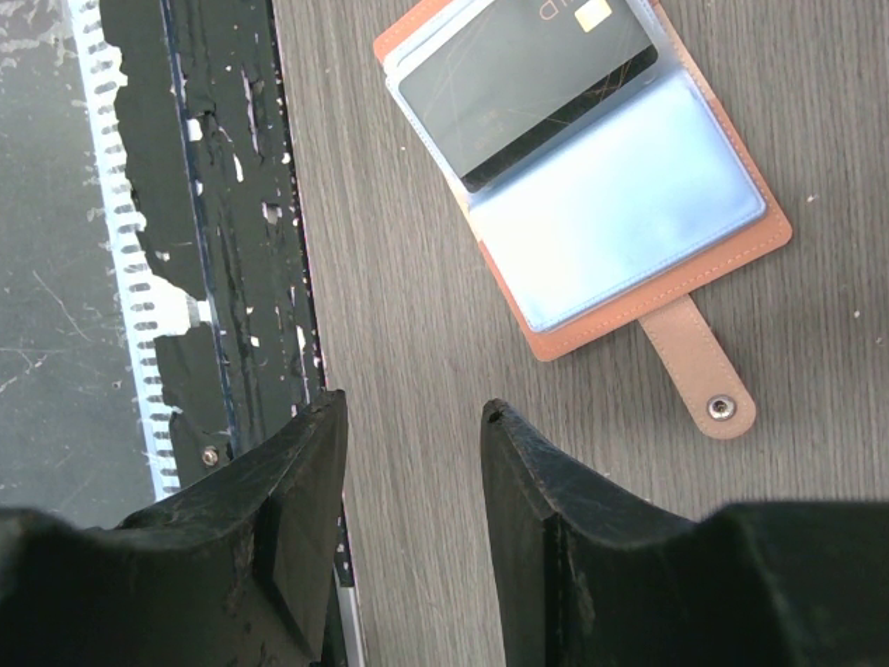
With respect to the fingers, the black credit card at x=547, y=51 is located on the right.
The approach-axis offset between the TCP and the black credit card at x=547, y=51 is 0.143 meters.
